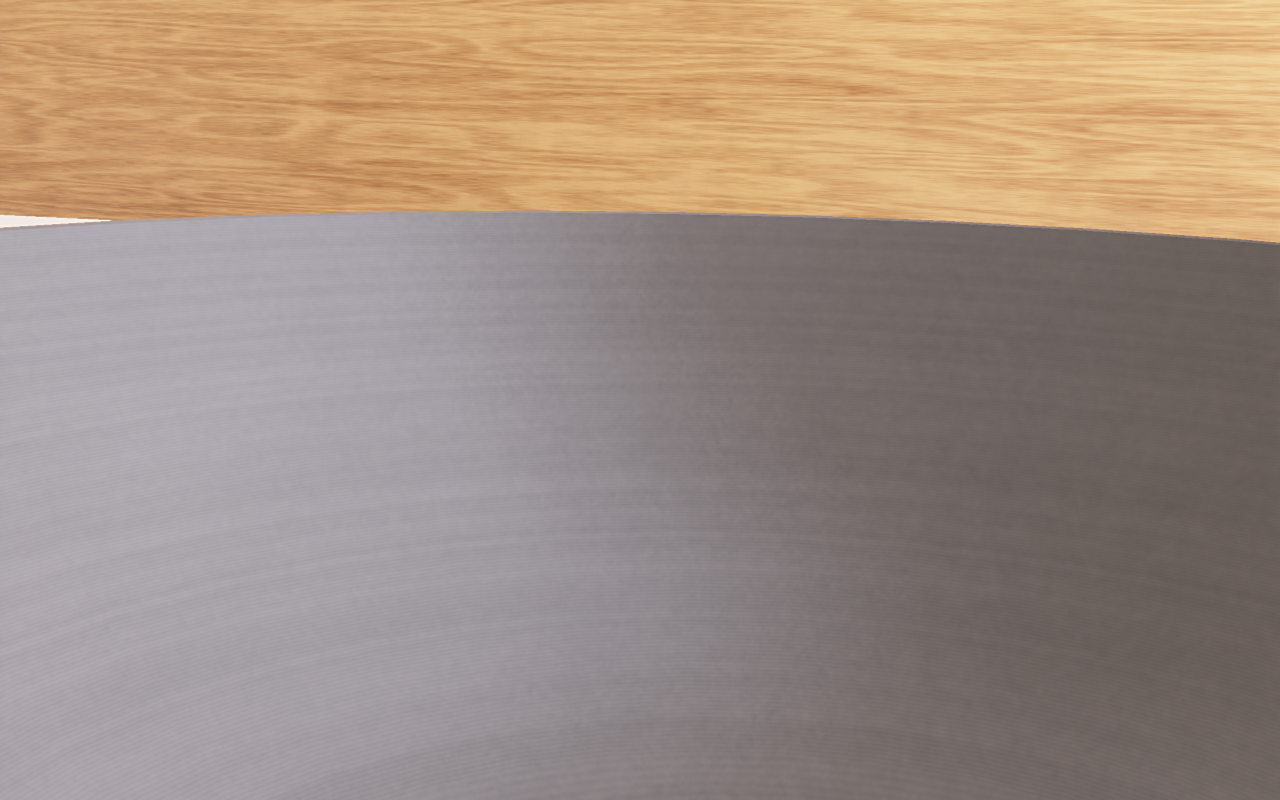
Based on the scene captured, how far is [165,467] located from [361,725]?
33mm

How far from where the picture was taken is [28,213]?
3.184 metres

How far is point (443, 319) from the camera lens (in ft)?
0.604

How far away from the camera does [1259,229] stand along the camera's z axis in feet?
7.544

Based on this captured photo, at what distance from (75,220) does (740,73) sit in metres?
1.919

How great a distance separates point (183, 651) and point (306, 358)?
0.124 ft

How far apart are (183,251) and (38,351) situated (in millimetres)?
20

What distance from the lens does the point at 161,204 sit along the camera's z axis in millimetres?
3053

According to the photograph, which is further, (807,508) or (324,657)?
(807,508)

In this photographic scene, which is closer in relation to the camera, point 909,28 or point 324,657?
point 324,657

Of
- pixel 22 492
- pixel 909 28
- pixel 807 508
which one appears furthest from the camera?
pixel 909 28

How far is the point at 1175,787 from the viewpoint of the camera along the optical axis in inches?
5.95

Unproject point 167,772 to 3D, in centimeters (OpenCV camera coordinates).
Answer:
(-4.2, 3.3, 14.2)

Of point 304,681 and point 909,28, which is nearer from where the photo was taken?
point 304,681

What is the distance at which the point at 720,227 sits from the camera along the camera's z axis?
0.632 feet

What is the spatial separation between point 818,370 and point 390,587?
0.056m

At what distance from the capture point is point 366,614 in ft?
0.542

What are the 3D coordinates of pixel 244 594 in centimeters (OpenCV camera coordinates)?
(-4.0, 1.9, 16.0)

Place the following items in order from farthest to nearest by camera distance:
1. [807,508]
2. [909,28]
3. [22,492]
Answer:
[909,28]
[807,508]
[22,492]

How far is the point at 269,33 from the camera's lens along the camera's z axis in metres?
2.891

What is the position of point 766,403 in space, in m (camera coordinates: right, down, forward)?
(0.015, 0.000, 0.188)

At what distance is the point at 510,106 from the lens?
2.729m

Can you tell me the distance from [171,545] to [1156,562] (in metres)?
0.101
